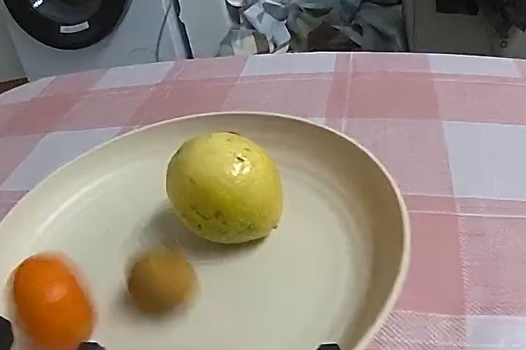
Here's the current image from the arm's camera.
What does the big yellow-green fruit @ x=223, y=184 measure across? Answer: Looks like 48 mm.
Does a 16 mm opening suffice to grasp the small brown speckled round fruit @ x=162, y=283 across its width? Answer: nope
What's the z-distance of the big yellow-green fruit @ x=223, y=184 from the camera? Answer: It's roughly 191 mm from the lens.
